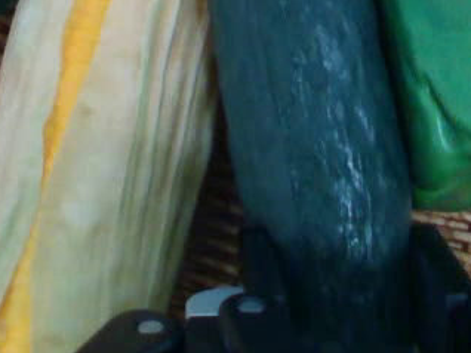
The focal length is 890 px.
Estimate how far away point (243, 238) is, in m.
0.185
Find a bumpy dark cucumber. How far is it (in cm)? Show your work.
Location: (301, 58)
Edge pixels: (228, 130), (392, 97)
Apparent size = sqrt((392 - 228)^2 + (130 - 97)^2) = 167 px
Real size ≈ 3.5 cm
Depth = focal length * real size / apparent size = 890 * 3.5 / 167 = 18.7 cm
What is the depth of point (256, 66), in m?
0.185
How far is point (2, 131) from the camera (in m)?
0.196
